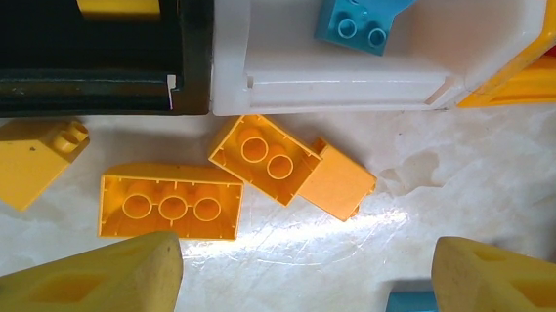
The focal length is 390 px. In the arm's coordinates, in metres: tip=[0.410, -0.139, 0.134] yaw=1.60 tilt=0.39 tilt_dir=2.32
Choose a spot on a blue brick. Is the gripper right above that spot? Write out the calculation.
Blue brick: at (349, 24)
Going straight down, the gripper lands at: (248, 146)
Gap right in the image ≈ 0.049 m
Gap up in the image ≈ 0.057 m
Image right, in the arm's axes = (cos(yaw), sin(yaw)) = (cos(1.60), sin(1.60)) = (-0.029, 1.000)
Image up, in the arm's axes = (-sin(yaw), cos(yaw)) = (-1.000, -0.029)
Move = gap right × image right + gap up × image up = 0.049 × (-0.029, 1.000) + 0.057 × (-1.000, -0.029) = (-0.058, 0.047) m
Goal = tip + move = (0.410, -0.139) + (-0.058, 0.047) = (0.352, -0.092) m
Distance to move = √((-0.058)² + 0.047²) = 0.075 m
Lined up (within 0.02 m)? 0.075 ≥ 0.02, so no
